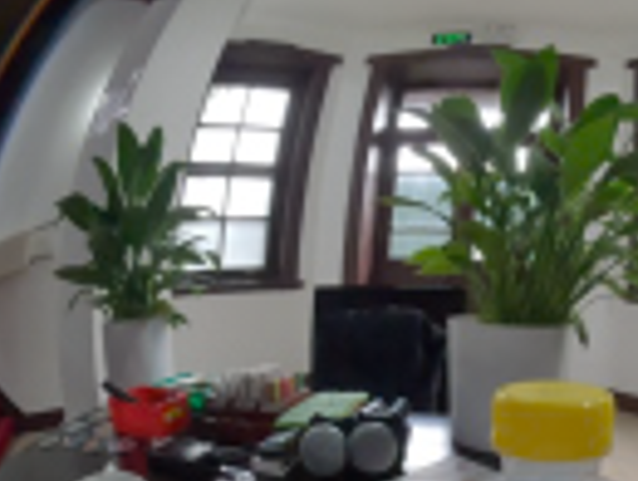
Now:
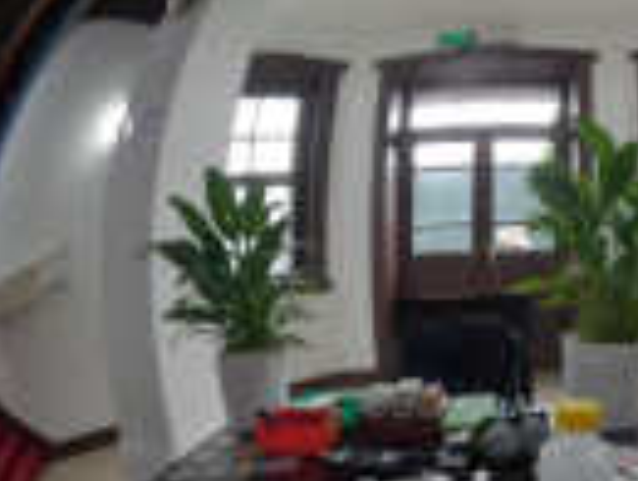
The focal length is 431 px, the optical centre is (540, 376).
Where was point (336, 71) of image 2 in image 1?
[327, 64]
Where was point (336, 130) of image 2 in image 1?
[321, 124]
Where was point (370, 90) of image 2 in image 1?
[359, 86]
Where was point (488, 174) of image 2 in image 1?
hidden
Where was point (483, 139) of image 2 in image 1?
hidden
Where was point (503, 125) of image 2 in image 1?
hidden
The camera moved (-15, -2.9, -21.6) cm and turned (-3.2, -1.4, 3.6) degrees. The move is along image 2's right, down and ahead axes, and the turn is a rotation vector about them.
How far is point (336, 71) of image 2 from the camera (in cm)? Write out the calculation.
Match in image 1: (327, 64)
Lens distortion: too large to triangulate
Depth by eye: about 268.0 cm
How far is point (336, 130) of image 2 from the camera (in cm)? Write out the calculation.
Match in image 1: (321, 124)
Lens distortion: too large to triangulate
Depth by eye: about 293.3 cm
